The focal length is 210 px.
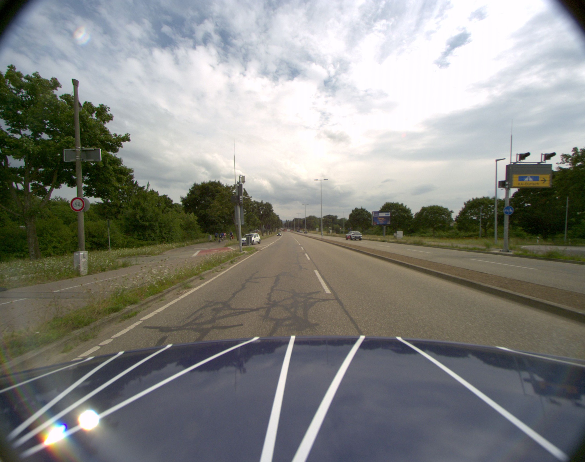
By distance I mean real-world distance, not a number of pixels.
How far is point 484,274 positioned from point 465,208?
67729 mm

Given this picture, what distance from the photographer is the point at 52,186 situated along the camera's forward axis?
13.3m

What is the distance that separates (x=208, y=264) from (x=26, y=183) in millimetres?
14206

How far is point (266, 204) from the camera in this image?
57.1m

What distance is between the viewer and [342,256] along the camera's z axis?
44.5ft

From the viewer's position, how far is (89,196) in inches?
652

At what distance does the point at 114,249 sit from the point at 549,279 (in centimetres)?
2910

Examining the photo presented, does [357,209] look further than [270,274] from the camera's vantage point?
Yes

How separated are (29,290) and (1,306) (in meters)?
1.65

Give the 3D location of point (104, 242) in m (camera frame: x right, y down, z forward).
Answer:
(-17.22, 0.80, 18.73)

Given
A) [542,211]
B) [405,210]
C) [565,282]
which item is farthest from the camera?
[405,210]

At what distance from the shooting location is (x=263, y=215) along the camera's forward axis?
59138 millimetres

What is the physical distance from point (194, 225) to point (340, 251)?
26.9 meters

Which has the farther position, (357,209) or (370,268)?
(357,209)

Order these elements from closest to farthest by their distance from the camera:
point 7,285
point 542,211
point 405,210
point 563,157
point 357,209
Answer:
point 7,285
point 563,157
point 542,211
point 405,210
point 357,209

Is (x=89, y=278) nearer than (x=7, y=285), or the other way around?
(x=7, y=285)

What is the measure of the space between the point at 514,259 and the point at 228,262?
1697cm

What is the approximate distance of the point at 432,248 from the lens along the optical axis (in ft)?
65.8

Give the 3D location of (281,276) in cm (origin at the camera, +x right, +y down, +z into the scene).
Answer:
(-46, 161, 772)

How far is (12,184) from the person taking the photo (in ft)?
38.3

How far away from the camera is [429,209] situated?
61576mm

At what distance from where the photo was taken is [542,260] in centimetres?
1117

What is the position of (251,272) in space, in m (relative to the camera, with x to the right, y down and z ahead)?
(-1.79, 1.64, 8.71)
